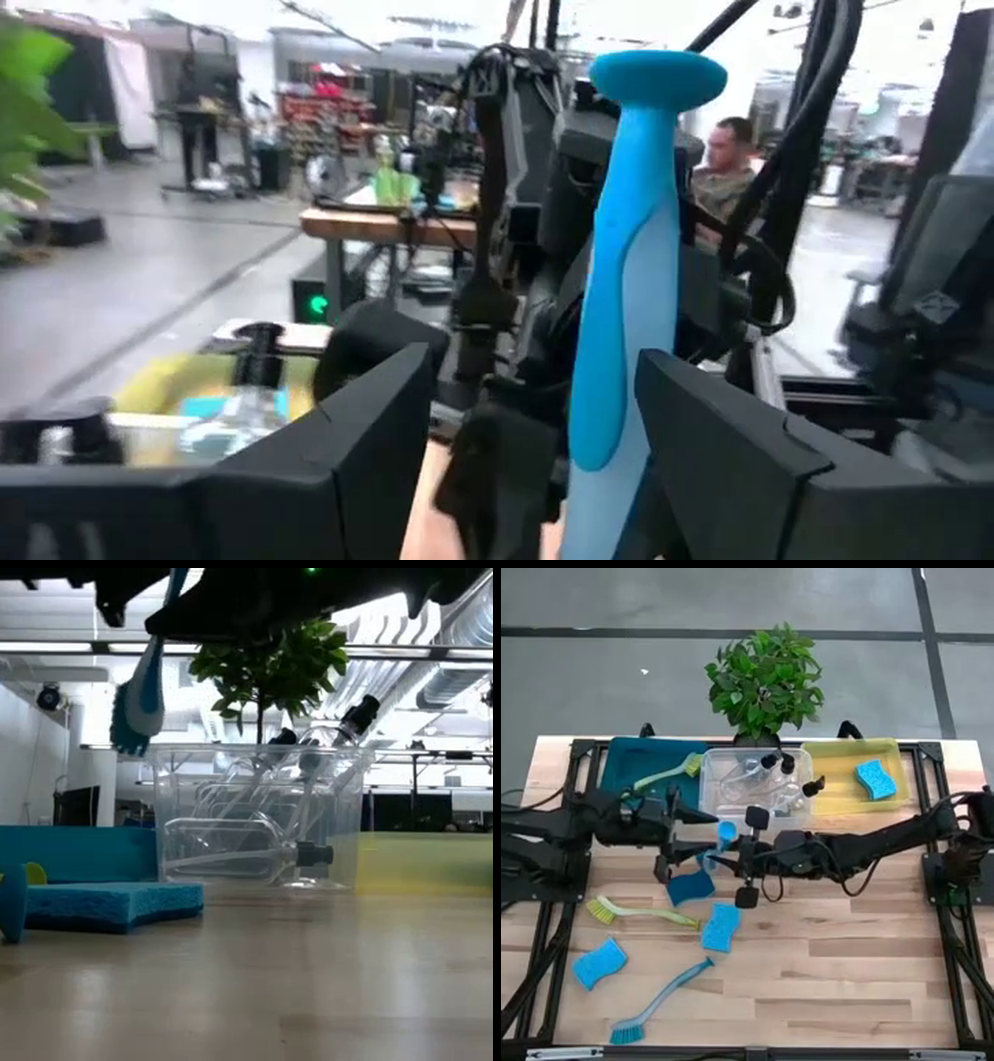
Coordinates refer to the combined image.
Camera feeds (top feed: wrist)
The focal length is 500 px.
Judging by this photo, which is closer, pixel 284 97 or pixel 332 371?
pixel 332 371

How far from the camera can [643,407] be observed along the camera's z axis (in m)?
0.10

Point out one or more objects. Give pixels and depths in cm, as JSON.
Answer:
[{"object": "blue dish brush", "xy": [630, 265], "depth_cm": 12.2}]

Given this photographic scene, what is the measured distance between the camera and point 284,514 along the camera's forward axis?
0.145 feet

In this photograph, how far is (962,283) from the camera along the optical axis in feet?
2.13

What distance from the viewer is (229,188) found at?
211.34 inches

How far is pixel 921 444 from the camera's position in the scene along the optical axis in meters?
0.74

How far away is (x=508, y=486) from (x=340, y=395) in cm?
10.5

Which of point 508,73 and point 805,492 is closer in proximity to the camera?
point 805,492

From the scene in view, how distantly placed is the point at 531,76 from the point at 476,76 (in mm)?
56

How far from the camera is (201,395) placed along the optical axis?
0.60 meters

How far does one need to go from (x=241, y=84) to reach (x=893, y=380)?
19.006 feet

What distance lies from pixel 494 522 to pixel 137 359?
309.9cm

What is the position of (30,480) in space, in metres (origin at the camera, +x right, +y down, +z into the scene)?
(-0.032, 0.013, 0.034)

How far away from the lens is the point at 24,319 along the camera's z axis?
113.88 inches

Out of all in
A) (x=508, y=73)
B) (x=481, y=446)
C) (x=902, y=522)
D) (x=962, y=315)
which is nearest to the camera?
(x=902, y=522)

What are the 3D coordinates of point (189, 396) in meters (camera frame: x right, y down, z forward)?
(-0.374, 0.135, 0.600)

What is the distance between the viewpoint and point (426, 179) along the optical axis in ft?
8.79
